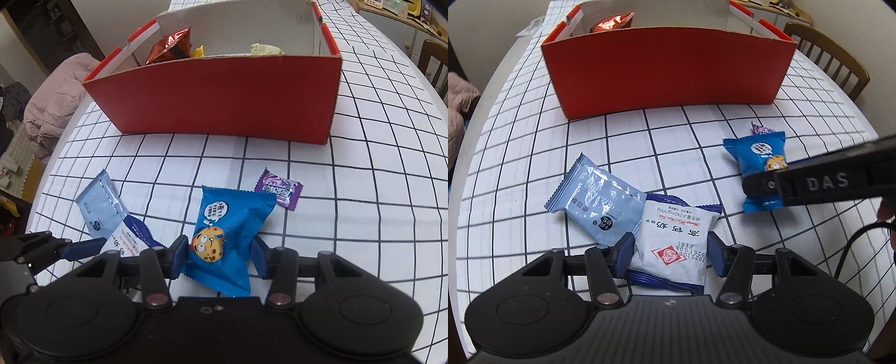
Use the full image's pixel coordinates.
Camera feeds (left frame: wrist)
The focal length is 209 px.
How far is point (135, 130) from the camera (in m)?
0.269
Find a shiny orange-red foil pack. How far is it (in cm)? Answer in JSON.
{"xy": [171, 47], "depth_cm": 24.2}
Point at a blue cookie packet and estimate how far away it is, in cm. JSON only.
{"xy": [229, 224], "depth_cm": 13.2}
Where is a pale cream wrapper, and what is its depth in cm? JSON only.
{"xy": [265, 50], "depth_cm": 23.0}
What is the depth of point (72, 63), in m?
0.698
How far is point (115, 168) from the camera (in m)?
0.255
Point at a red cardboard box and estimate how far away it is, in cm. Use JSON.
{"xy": [224, 95], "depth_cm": 17.3}
